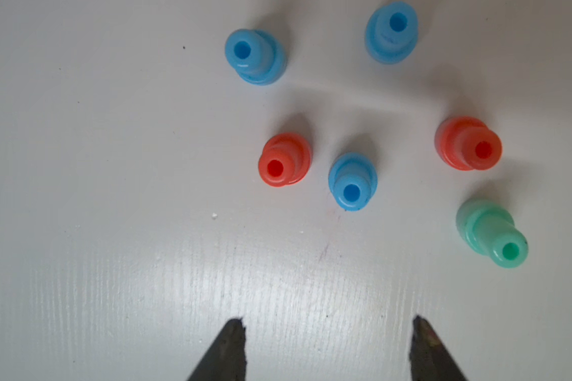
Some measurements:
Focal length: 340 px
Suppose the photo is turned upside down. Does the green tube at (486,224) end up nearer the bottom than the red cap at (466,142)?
No
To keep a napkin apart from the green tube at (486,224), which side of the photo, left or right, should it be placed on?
Left
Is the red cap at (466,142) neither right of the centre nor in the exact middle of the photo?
No
